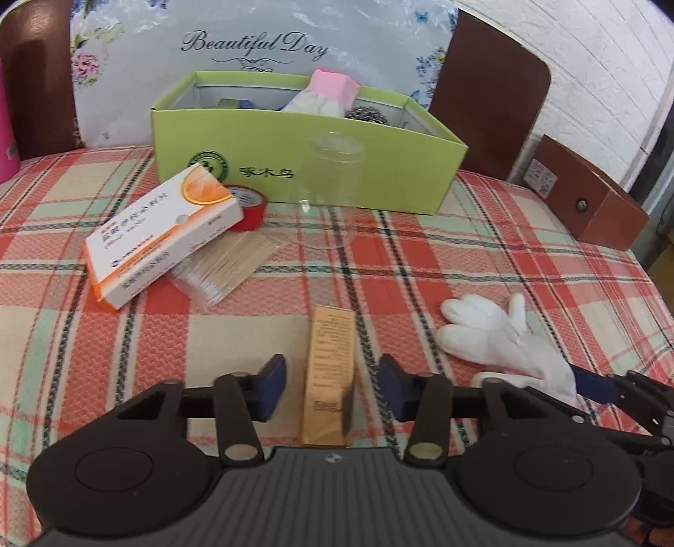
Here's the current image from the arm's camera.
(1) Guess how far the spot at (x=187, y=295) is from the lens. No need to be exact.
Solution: Around 0.20 metres.
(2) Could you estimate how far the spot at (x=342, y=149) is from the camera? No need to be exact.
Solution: I'd estimate 0.21 metres.
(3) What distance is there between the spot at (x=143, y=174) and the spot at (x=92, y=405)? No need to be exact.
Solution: Straight line: 0.24 metres.
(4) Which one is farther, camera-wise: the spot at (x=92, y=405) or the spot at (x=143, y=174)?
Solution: The more distant is the spot at (x=143, y=174).
